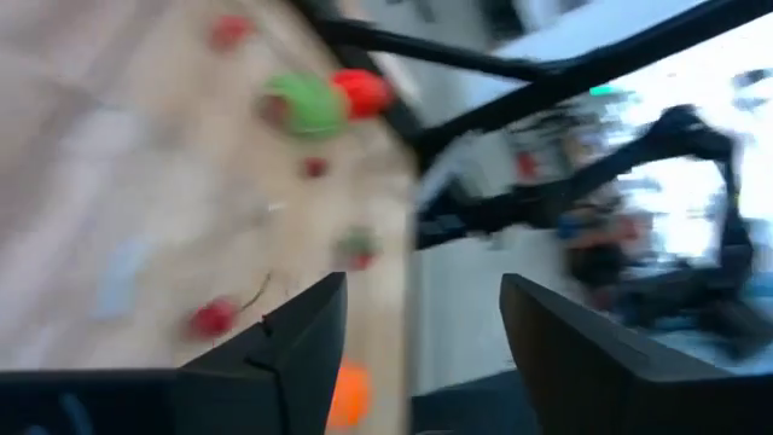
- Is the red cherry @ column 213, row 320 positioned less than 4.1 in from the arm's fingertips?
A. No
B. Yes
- A
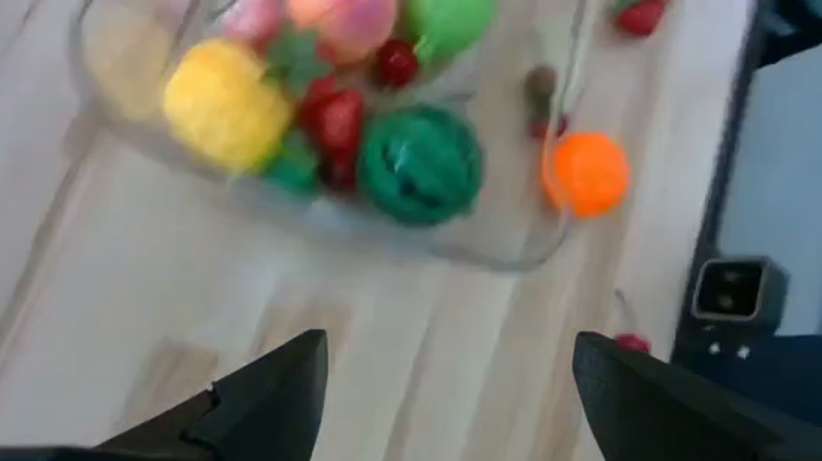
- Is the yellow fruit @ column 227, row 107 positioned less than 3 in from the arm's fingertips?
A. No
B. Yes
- A
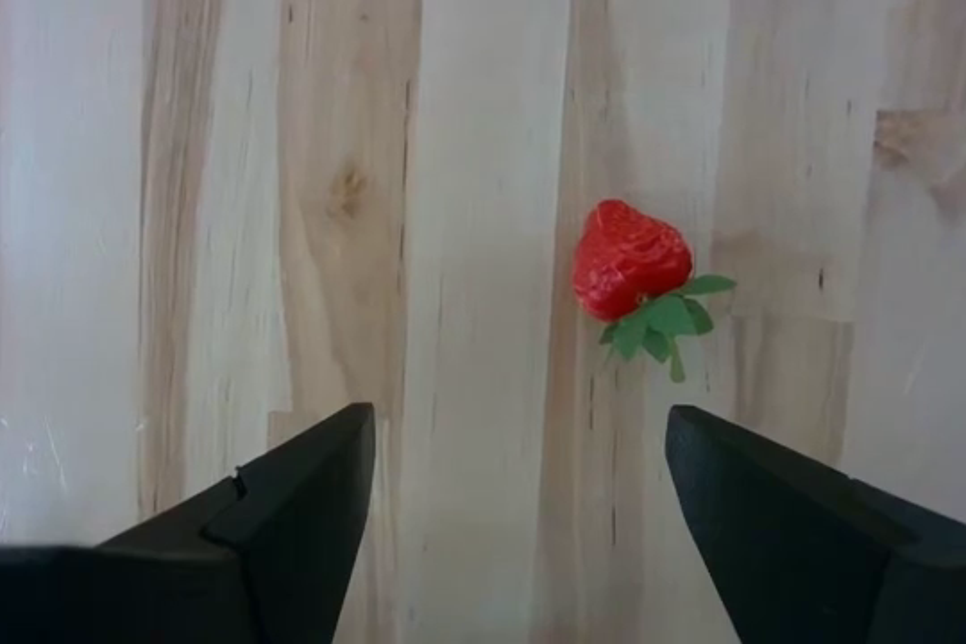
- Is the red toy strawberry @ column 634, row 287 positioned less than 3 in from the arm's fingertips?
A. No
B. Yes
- B
